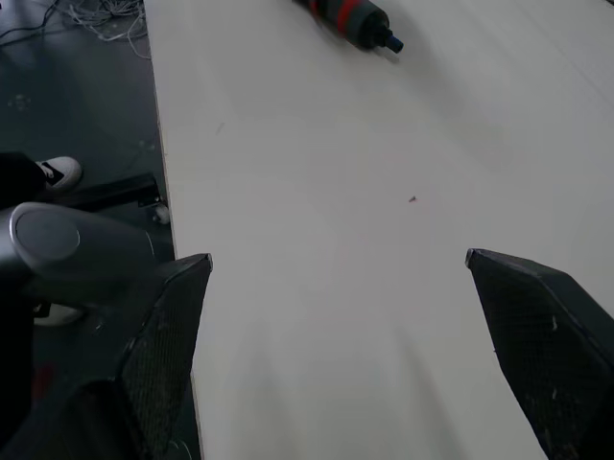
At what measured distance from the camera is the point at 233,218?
25.0 cm

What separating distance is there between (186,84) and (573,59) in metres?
0.37

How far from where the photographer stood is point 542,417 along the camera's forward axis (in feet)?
0.23

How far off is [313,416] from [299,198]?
137 mm

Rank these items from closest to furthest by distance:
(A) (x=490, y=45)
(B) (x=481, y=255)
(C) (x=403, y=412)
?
(B) (x=481, y=255) → (C) (x=403, y=412) → (A) (x=490, y=45)

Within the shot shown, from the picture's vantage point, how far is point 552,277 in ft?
0.24

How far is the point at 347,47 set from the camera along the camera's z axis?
1.131ft

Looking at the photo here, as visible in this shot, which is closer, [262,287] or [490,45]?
[262,287]

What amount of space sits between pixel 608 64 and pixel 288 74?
12.51 inches

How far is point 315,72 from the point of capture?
1.067 feet

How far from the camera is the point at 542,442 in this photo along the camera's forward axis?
7.2 cm

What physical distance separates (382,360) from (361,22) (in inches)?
11.29

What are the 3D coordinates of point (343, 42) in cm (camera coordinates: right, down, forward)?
(3.9, -17.2, 34.7)

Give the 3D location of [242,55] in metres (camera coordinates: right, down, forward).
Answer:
(-0.053, -0.153, 0.331)

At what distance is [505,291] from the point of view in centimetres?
8.6

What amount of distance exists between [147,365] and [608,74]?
468 mm

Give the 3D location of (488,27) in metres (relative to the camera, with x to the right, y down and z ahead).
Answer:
(0.191, -0.204, 0.379)

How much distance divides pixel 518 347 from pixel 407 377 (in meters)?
0.14

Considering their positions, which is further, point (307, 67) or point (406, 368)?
point (307, 67)

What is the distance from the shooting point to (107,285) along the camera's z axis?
414 millimetres

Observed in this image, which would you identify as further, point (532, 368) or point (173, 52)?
point (173, 52)

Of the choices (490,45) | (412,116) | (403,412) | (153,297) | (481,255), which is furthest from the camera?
(490,45)

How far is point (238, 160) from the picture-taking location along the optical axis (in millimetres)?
274
